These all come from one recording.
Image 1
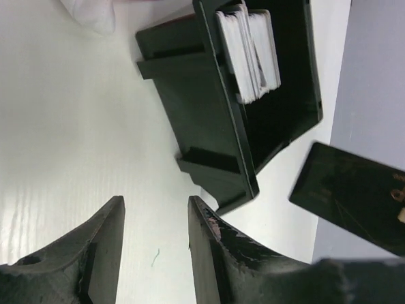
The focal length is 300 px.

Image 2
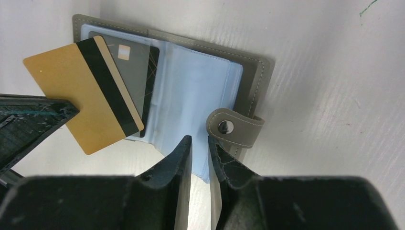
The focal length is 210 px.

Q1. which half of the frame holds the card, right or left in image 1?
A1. right

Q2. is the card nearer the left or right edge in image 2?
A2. left

